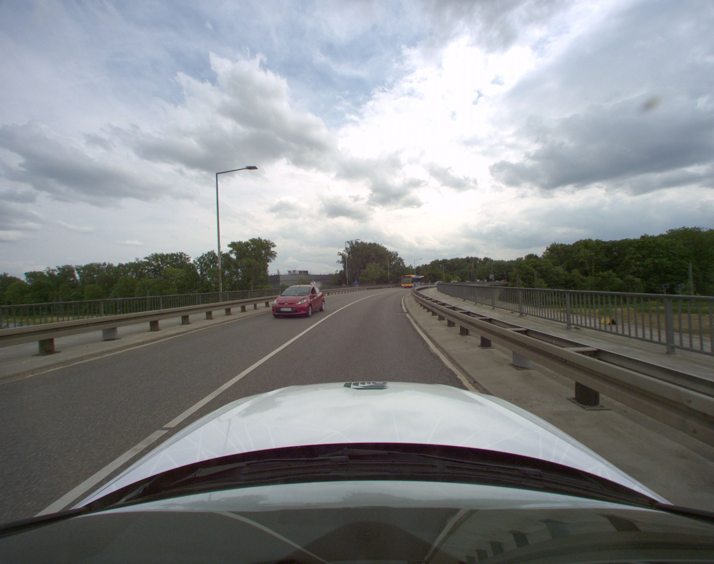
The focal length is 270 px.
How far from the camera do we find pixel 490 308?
460 inches

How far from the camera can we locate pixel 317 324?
9.51 meters

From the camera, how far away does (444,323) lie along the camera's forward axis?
338 inches

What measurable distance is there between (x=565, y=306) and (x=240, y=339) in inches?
342

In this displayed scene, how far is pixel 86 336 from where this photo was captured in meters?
7.47

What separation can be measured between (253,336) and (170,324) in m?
4.28

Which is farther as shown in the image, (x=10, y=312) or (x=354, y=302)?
(x=354, y=302)

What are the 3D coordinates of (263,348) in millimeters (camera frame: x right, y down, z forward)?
(-2212, 1506, 6015)

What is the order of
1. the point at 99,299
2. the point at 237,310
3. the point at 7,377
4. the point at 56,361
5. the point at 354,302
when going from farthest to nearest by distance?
the point at 354,302 → the point at 237,310 → the point at 99,299 → the point at 56,361 → the point at 7,377

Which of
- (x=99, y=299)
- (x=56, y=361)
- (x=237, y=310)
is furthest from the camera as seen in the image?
(x=237, y=310)

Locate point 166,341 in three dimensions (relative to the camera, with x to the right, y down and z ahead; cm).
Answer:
(-507, 157, 692)

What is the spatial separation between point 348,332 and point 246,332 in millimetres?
3114

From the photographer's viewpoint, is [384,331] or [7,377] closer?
[7,377]

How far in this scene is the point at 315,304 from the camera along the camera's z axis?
499 inches

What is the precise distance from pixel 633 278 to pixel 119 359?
113 metres

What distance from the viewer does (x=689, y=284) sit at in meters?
76.8

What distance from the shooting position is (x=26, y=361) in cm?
502

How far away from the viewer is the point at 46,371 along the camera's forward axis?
452 cm

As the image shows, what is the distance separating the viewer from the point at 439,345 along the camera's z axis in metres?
6.13

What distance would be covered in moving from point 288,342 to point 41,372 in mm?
4141

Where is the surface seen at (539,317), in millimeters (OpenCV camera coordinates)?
(5735, 1186, 8651)

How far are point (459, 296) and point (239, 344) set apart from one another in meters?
14.6

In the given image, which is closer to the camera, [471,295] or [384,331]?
[384,331]
